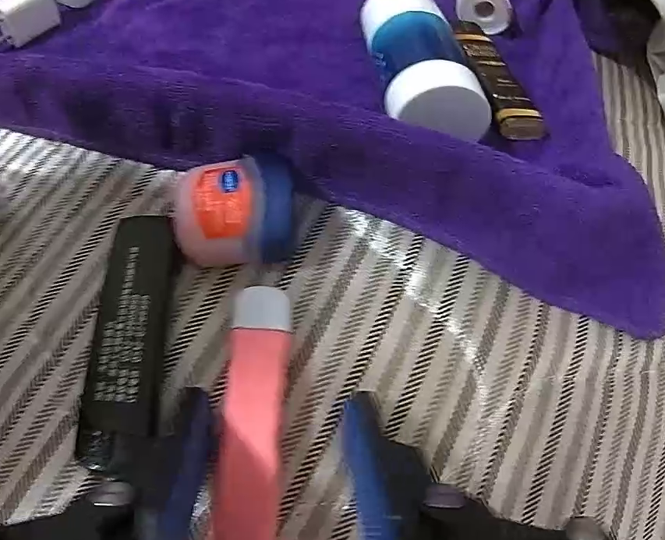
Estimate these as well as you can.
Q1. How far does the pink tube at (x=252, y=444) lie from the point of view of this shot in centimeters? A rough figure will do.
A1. approximately 11 cm

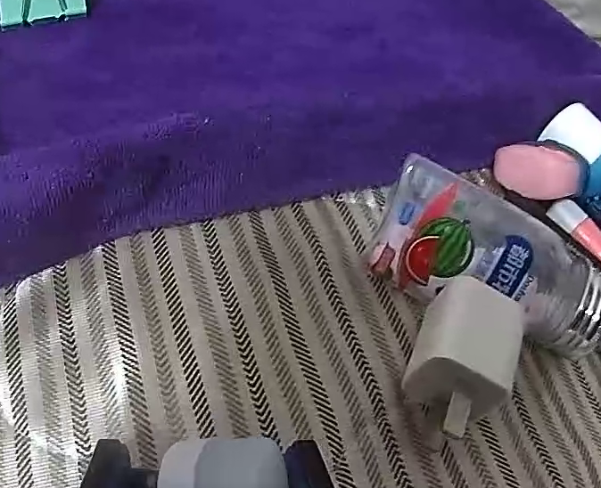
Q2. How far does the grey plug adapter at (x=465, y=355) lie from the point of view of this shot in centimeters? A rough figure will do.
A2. approximately 13 cm

